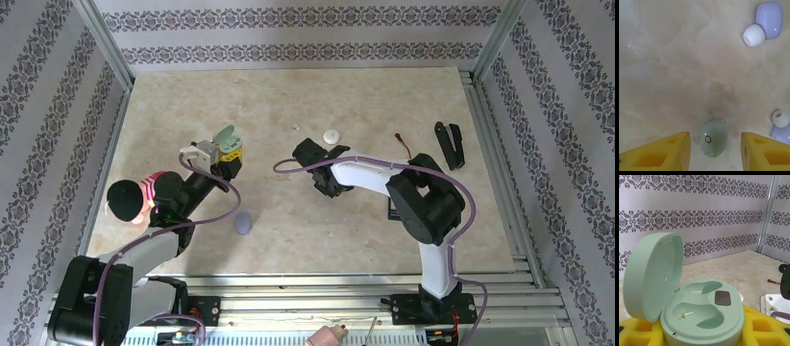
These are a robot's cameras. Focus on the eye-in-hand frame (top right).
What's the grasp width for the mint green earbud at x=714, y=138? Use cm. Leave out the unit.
1.6
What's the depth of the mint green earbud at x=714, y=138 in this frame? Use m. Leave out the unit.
0.098
